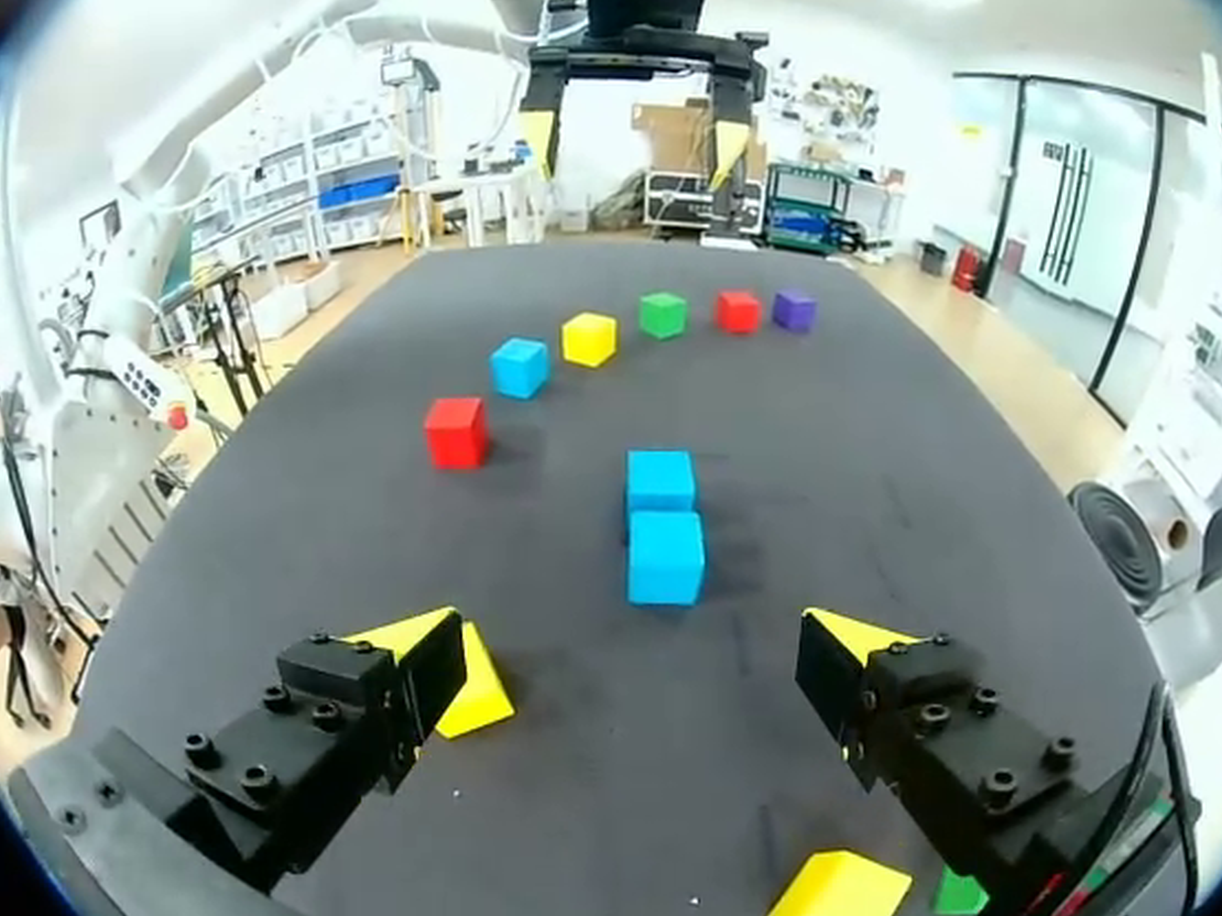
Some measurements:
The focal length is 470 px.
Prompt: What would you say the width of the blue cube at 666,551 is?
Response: 2.9 cm

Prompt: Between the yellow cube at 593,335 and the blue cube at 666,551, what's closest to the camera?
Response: the blue cube

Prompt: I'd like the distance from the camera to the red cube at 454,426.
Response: 24.3 cm

